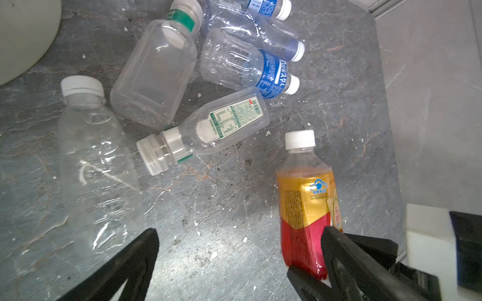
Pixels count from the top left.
Q: Which way is the bottle near (307, 203) from the gripper, left or right?
A: Right.
Q: How far ahead, along the approach direction, is the bottle near (307, 203) from the gripper fingers?
A: Roughly 5.5 cm.
